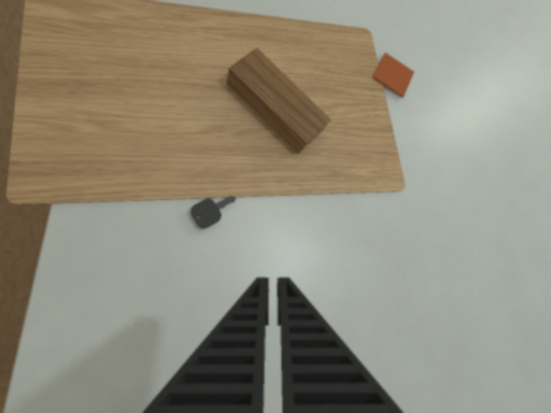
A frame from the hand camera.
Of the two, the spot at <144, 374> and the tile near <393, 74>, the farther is the tile near <393, 74>.
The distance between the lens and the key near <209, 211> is 295 mm.
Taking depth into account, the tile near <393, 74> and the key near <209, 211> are 295 mm apart.
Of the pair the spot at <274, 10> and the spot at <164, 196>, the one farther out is the spot at <274, 10>.
